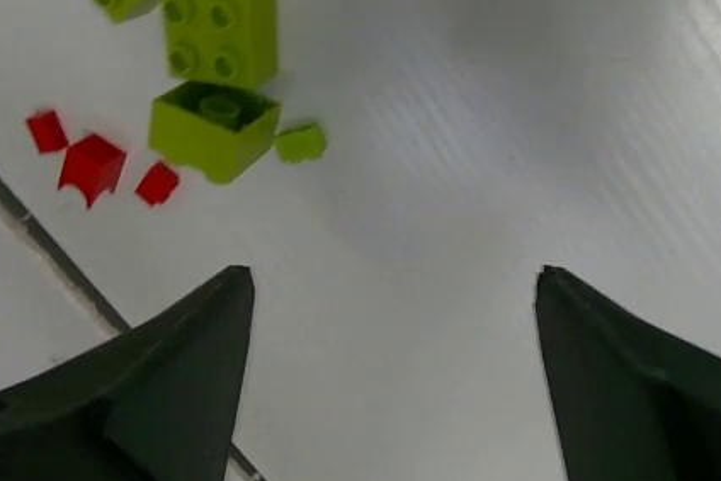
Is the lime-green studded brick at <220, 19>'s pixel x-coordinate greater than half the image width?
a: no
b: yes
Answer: a
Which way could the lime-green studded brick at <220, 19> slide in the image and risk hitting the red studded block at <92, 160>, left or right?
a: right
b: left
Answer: b
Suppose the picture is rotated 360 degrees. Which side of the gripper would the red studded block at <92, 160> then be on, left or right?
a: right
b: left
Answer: b
